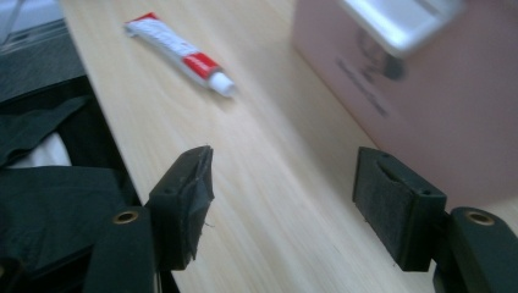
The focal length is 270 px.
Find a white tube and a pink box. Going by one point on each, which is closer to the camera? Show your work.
White tube: at (148, 27), depth: about 24.6 cm
Pink box: at (430, 101), depth: about 15.2 cm
Compare the depths: 15.2 < 24.6
Closer: pink box
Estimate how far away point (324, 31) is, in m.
0.20
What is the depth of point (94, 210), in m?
0.27
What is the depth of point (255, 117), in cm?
21.6
